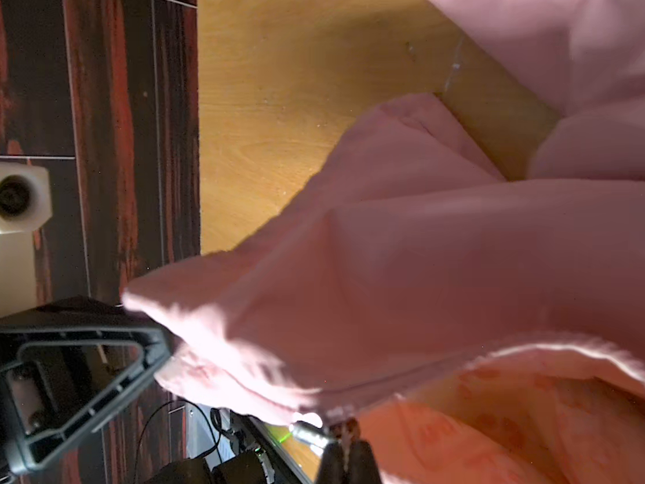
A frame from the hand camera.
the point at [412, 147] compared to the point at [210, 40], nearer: the point at [412, 147]
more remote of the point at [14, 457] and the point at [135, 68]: the point at [135, 68]
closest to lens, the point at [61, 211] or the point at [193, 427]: the point at [61, 211]
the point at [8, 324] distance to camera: 18 cm
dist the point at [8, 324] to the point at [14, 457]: 5 cm
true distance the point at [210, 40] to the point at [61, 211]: 32 cm
